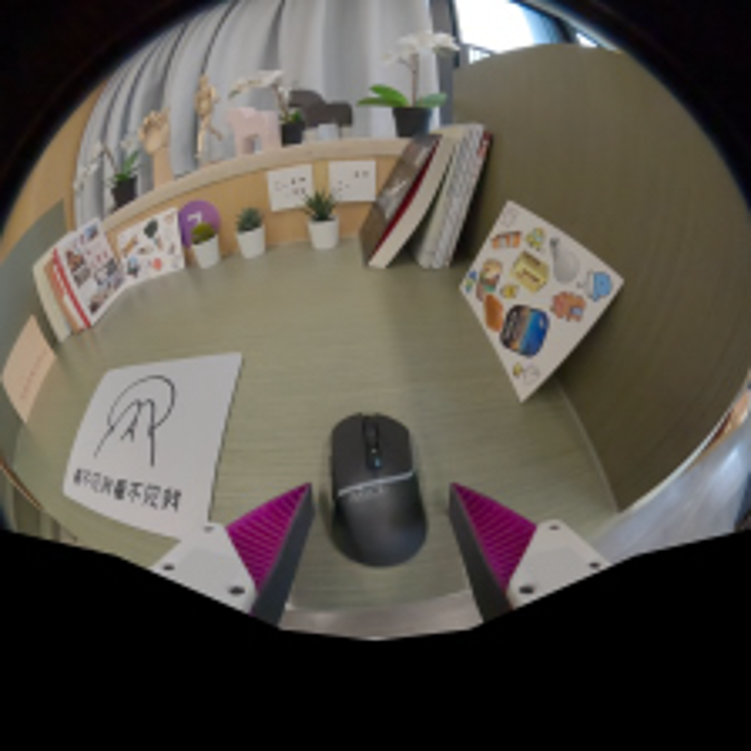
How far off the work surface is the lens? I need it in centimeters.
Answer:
20.2 cm
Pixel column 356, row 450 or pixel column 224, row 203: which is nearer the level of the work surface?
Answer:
Pixel column 356, row 450
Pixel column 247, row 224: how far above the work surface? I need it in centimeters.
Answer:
6.5 cm
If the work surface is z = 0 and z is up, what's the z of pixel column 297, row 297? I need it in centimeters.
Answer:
0.0 cm
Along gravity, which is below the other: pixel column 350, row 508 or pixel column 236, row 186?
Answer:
Pixel column 350, row 508
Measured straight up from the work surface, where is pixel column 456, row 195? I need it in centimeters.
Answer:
12.4 cm
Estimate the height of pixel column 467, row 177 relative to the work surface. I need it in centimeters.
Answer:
15.4 cm
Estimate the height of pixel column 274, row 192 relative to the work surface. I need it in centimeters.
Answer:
11.6 cm
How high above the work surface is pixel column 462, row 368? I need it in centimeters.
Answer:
0.0 cm
